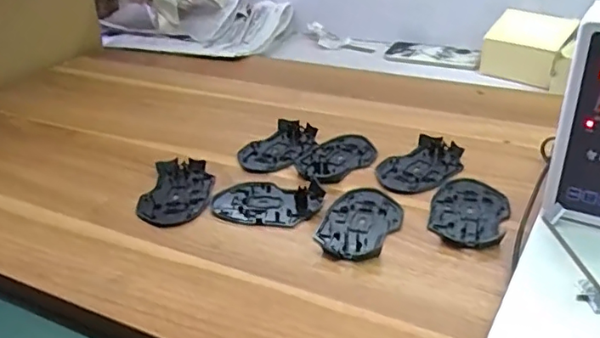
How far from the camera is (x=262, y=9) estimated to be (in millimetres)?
1149

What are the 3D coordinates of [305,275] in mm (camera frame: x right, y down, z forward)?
(5, 95, 496)

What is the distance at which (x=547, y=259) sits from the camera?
0.450 metres

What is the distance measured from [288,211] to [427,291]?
0.552 feet

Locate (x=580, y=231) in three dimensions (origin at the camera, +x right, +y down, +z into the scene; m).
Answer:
(0.247, 0.055, 0.489)

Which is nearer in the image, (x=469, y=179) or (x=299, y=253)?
(x=299, y=253)

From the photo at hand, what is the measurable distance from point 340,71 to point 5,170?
50.3 centimetres

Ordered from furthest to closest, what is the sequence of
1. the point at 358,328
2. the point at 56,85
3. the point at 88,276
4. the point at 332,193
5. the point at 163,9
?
the point at 163,9 → the point at 56,85 → the point at 332,193 → the point at 88,276 → the point at 358,328

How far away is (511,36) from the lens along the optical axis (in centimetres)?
91.0

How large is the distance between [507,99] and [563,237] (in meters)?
0.375

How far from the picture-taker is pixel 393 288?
47.4 centimetres

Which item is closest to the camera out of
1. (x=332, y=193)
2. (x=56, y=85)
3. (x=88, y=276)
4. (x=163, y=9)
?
(x=88, y=276)

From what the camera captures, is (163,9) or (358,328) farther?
(163,9)

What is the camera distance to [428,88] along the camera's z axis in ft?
2.778

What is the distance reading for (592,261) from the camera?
0.447 metres

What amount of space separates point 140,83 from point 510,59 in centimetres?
59.7

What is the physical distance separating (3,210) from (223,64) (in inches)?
18.73

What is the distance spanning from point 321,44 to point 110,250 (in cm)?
66.0

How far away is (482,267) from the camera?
0.488 meters

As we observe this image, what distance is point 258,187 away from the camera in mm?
611

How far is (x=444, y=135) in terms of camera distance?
67.7cm

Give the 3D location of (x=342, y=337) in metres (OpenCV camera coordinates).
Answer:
(0.033, 0.131, 0.430)

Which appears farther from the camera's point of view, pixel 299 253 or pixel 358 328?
pixel 299 253
